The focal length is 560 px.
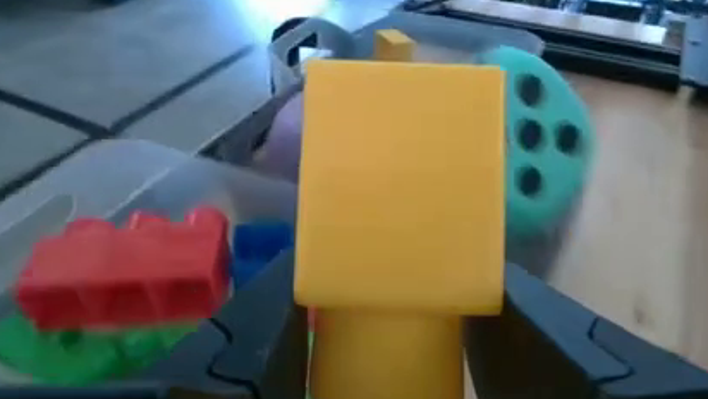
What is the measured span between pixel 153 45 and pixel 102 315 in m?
2.870

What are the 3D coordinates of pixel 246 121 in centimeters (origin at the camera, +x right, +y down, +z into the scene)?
(-6.9, -5.0, 35.5)

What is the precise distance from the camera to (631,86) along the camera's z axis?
55.9cm

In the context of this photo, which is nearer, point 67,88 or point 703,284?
point 703,284

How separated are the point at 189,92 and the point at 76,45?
0.901 metres

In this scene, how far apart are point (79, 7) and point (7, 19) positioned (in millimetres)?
400

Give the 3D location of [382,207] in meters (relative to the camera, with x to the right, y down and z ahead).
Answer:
(0.004, 0.001, 0.085)

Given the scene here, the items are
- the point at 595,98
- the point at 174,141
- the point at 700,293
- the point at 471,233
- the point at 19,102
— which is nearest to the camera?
the point at 471,233

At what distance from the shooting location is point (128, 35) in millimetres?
2940

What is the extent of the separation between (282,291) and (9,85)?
289.3cm

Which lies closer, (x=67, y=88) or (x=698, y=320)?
(x=698, y=320)

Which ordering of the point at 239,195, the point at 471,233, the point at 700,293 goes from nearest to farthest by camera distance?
the point at 471,233 < the point at 239,195 < the point at 700,293

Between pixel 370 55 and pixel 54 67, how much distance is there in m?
2.567

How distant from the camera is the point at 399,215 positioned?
0.085 meters

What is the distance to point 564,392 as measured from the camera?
0.067m

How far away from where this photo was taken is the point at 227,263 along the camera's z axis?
27.5cm

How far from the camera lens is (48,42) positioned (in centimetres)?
286.4

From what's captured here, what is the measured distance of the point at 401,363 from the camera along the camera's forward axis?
0.287ft

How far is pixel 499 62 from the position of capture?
0.274m

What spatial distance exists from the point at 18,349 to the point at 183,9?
132.16 inches

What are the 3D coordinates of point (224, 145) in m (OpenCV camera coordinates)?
(-0.081, -0.034, 0.342)

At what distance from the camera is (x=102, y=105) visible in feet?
7.568

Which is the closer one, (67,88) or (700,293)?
(700,293)
